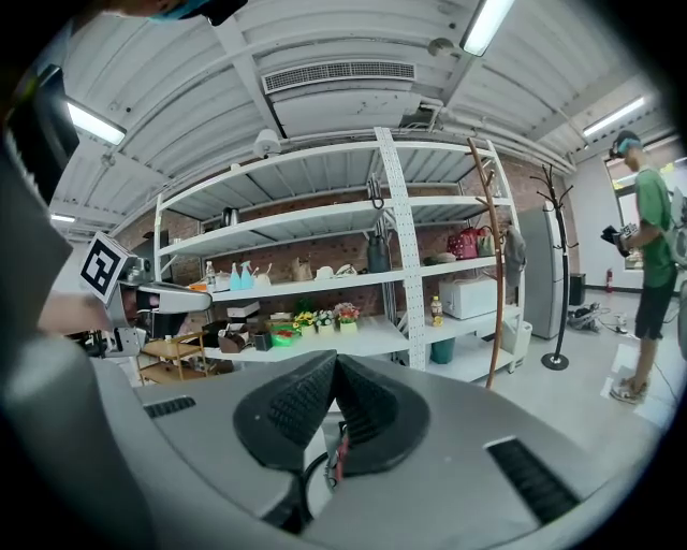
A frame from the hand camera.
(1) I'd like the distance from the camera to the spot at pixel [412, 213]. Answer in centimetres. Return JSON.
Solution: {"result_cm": 117}
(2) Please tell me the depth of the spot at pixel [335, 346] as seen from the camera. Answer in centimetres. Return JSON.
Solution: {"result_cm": 98}
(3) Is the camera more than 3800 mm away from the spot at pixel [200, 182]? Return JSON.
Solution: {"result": false}
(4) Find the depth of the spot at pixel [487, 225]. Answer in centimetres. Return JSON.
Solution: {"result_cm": 144}
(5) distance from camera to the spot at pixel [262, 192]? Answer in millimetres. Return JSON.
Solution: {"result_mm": 1273}
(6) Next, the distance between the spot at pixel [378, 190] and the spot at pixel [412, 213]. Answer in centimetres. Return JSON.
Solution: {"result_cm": 45}
